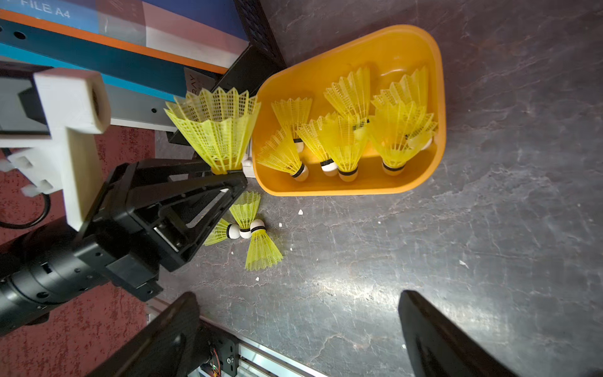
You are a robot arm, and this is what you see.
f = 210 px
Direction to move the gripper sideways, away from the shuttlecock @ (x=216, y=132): right.
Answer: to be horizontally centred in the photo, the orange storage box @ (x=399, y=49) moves left.
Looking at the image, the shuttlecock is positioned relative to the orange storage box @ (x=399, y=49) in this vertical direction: down.
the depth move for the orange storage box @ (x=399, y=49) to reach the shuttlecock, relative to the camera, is closer
